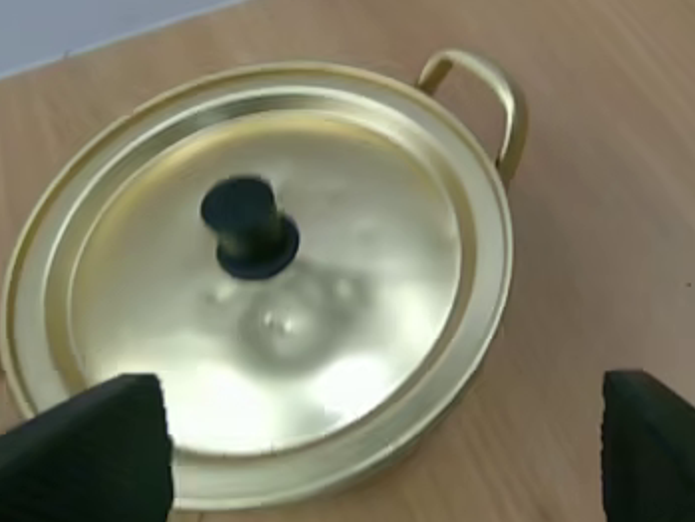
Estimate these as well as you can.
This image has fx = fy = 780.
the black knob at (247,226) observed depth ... 9.4 inches
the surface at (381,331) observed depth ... 9.6 inches
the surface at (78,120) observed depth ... 16.2 inches
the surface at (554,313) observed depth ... 12.4 inches
